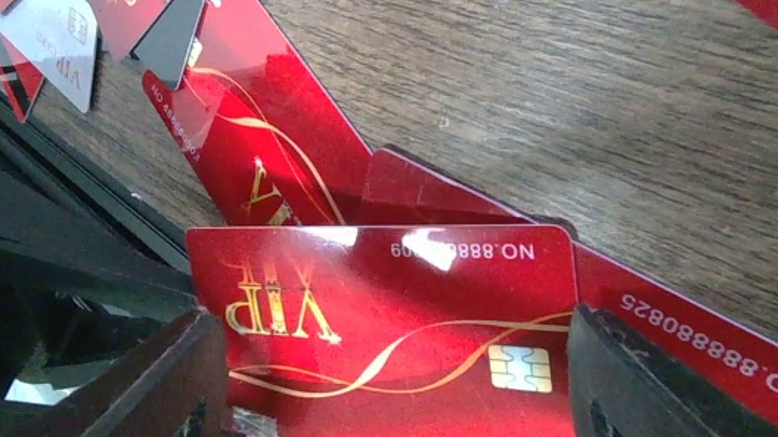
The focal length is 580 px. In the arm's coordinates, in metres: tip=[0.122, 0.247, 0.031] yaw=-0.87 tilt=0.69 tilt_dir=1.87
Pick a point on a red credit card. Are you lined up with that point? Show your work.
Red credit card: pixel (399, 350)
Spot straight below the gripper: (449, 309)
Offset right in the picture ≈ -0.010 m
Offset up in the picture ≈ -0.011 m
Picture right, in the arm's axes = (cos(yaw), sin(yaw)) = (cos(-0.87), sin(-0.87)) = (0.645, -0.764)
Picture up, in the arm's axes = (-sin(yaw), cos(yaw)) = (0.764, 0.645)
Move = offset right * picture right + offset up * picture up = -0.010 * (0.645, -0.764) + (-0.011) * (0.764, 0.645) = (-0.015, 0.001) m
Target = tip + move = (0.122, 0.247) + (-0.015, 0.001) = (0.107, 0.248) m
Distance to move = sqrt((-0.015)^2 + 0.001^2) = 0.015 m
Lined up (within 0.02 m)? 0.015 < 0.02, so yes
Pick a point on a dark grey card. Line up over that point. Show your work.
Dark grey card: pixel (163, 49)
Spot straight below the gripper: (449, 309)
Offset right in the picture ≈ -0.093 m
Offset up in the picture ≈ 0.047 m
Picture right, in the arm's axes = (cos(yaw), sin(yaw)) = (cos(-0.87), sin(-0.87)) = (0.645, -0.764)
Picture up, in the arm's axes = (-sin(yaw), cos(yaw)) = (0.764, 0.645)
Move = offset right * picture right + offset up * picture up = -0.093 * (0.645, -0.764) + 0.047 * (0.764, 0.645) = (-0.024, 0.101) m
Target = tip + move = (0.122, 0.247) + (-0.024, 0.101) = (0.098, 0.348) m
Distance to move = sqrt((-0.024)^2 + 0.101^2) = 0.104 m
Lined up before the move (within 0.02 m)? 0.104 >= 0.02, so no
